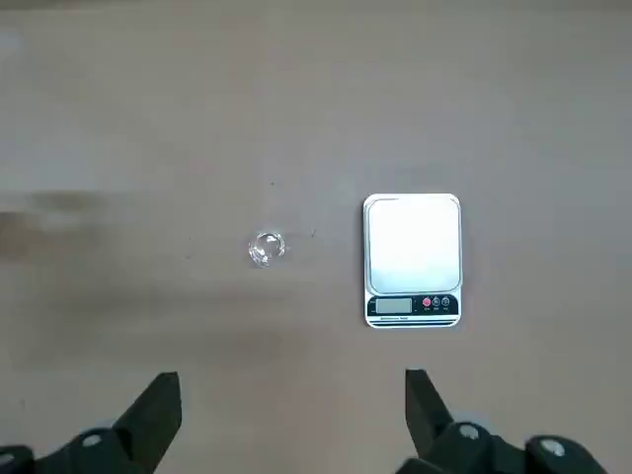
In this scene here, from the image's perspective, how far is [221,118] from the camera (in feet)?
1.932

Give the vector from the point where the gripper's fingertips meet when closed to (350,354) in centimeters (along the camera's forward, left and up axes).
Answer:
(44.1, -6.0, -12.6)

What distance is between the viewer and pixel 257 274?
1.947ft

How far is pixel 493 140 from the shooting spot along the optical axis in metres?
0.596

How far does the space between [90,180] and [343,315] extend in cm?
44.4

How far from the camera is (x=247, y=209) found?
592 mm

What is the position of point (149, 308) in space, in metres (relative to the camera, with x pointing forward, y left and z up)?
(0.591, 0.260, -0.109)

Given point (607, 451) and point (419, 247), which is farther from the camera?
point (607, 451)

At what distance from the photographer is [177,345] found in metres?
0.592

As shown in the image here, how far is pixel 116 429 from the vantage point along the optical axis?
10.9 cm

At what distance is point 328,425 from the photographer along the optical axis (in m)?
0.597

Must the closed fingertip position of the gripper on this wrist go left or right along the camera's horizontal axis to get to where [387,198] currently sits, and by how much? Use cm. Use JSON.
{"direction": "right", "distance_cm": 11.3}

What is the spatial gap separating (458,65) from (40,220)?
69.2 centimetres

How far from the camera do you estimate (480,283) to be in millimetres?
598

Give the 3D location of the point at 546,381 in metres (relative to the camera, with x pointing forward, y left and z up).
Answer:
(0.601, -0.364, -0.227)

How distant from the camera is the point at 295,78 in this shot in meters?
0.589

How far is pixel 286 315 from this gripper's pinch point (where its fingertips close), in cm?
44.6

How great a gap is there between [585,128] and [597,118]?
0.083 ft

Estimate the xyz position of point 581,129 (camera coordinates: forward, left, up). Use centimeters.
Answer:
(59.7, -41.6, 17.2)

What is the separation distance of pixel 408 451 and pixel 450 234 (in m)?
0.348

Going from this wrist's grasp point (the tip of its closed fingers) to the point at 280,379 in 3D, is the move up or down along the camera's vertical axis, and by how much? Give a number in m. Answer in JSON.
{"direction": "down", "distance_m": 0.166}

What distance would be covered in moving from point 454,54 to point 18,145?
0.690 m

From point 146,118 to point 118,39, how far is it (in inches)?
5.11
